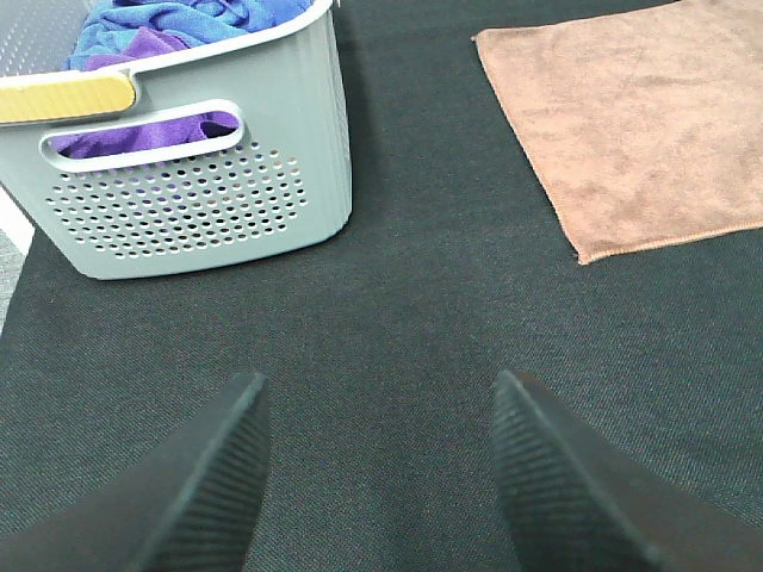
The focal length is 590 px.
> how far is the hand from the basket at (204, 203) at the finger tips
Approximately 31.4 centimeters.
